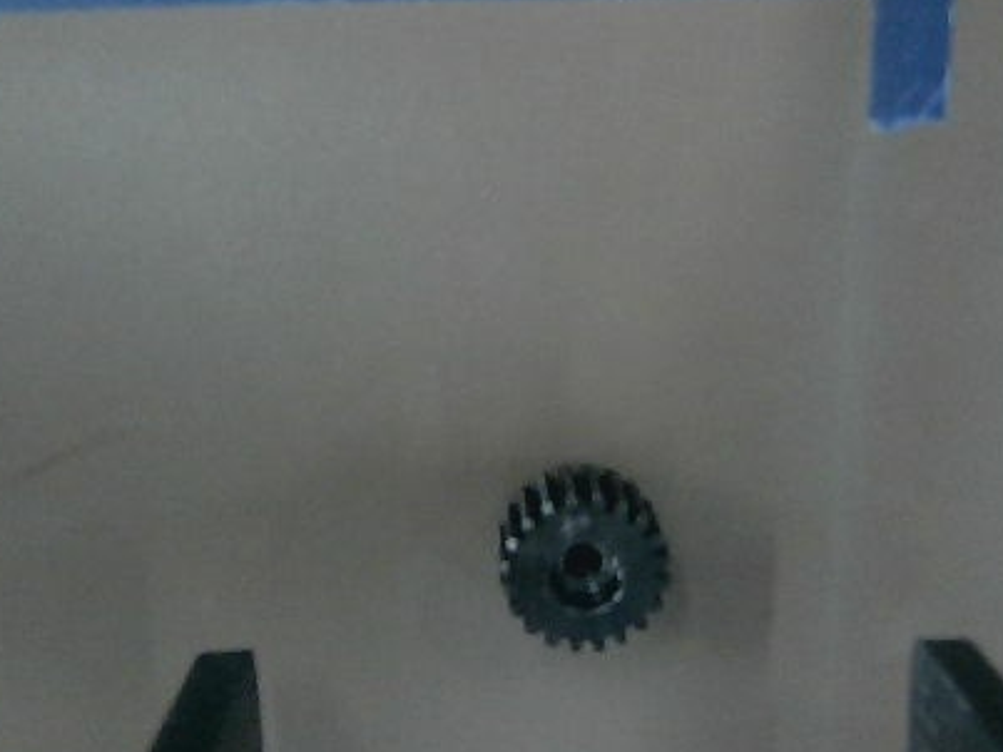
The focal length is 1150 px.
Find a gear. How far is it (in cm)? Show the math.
Location: (583, 549)
Edges: (584, 466), (584, 641)
Apparent size = 641 - 466 = 175 px
True size: about 2.2 cm
Depth = focal length * true size / apparent size = 1150 * 2.2 / 175 = 14.5 cm
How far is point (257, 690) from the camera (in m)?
0.159
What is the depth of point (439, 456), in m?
0.154
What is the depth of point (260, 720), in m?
0.148
